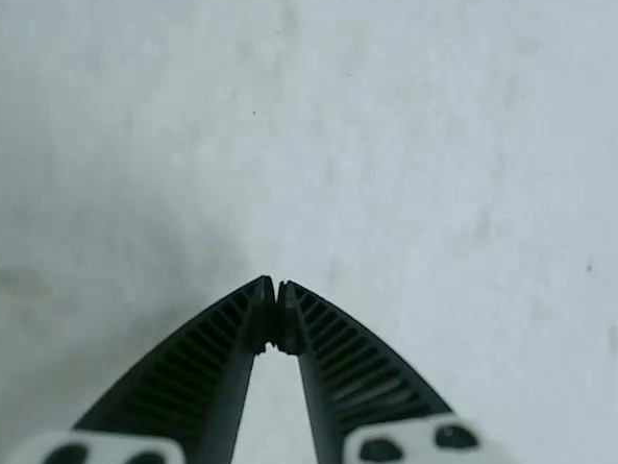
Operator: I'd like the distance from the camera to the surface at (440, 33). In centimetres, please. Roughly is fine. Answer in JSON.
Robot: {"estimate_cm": 19}
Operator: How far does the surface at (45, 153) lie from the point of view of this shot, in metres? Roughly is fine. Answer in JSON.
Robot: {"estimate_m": 0.14}
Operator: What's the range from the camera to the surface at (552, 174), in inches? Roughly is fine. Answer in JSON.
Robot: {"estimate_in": 8}
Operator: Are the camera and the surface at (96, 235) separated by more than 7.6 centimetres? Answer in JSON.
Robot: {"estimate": true}
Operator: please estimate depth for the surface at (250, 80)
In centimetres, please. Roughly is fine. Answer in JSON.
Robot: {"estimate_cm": 16}
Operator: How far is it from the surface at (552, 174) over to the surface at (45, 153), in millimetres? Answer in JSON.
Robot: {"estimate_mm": 200}
